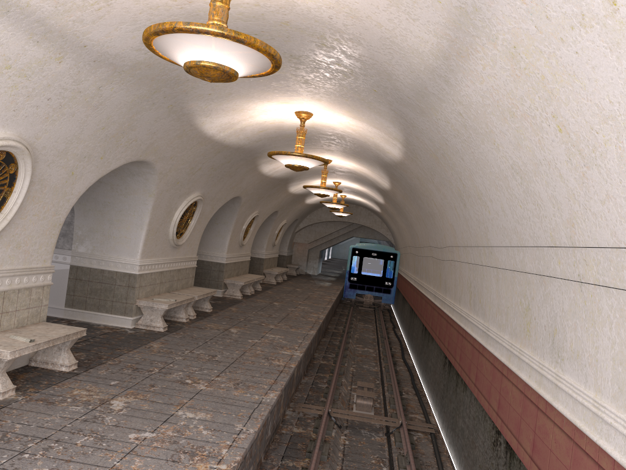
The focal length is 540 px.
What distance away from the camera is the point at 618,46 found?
2.30m

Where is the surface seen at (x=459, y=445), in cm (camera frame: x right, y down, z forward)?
(213, 305, 787)

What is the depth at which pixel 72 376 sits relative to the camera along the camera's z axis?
6.52m

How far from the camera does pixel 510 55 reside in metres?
3.24

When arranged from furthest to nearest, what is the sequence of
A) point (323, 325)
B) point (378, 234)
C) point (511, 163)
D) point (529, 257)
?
point (378, 234) > point (323, 325) > point (529, 257) > point (511, 163)

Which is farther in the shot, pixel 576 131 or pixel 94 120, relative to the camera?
pixel 94 120

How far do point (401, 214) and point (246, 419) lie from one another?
36.2ft

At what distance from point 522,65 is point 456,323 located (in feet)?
20.1

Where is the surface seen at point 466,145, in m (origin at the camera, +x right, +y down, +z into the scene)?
(1.51, -0.88, 5.31)

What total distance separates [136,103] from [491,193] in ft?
14.0

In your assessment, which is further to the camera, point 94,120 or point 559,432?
point 94,120

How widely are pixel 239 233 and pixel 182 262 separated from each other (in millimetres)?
4685

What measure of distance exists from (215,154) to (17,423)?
6217mm

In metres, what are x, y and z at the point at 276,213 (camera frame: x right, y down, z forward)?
(-1.41, -0.83, 20.69)

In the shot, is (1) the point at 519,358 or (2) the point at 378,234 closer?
(1) the point at 519,358

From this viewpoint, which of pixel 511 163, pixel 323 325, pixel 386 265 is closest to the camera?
pixel 511 163

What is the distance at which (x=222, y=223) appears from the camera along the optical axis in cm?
1558

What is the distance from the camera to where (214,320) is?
1162cm

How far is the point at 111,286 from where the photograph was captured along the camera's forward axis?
9768mm

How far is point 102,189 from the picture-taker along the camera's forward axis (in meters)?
9.47

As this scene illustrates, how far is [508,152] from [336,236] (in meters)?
25.3

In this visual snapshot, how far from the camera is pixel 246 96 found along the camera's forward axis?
306 inches

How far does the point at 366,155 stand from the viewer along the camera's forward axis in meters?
11.2
